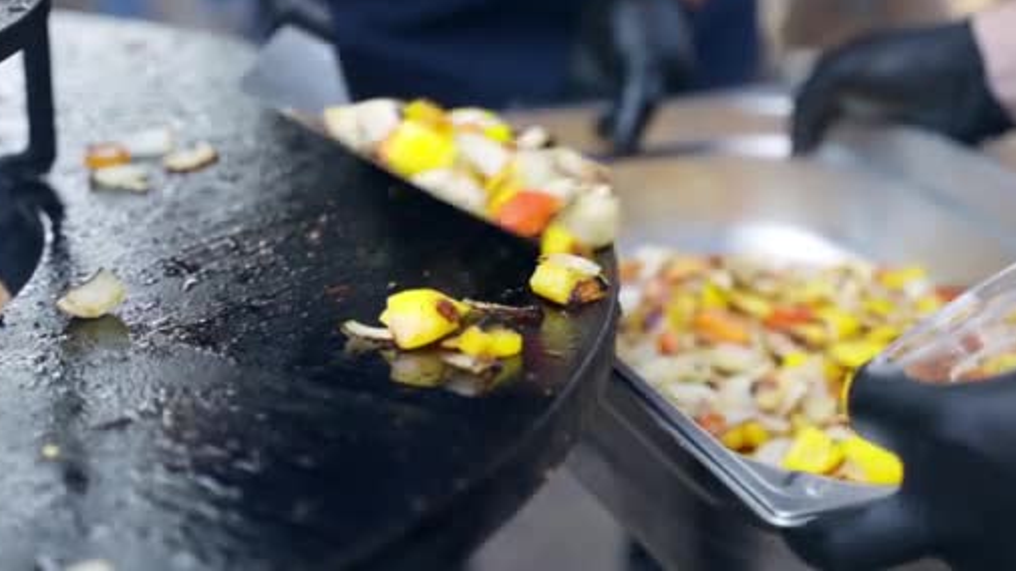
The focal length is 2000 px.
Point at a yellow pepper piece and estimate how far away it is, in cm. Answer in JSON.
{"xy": [421, 316], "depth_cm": 96.3}
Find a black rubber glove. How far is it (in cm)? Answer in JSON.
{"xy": [902, 87], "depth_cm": 156.0}
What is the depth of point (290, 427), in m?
0.91
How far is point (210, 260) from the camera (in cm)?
103.2
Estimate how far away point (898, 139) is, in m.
1.57
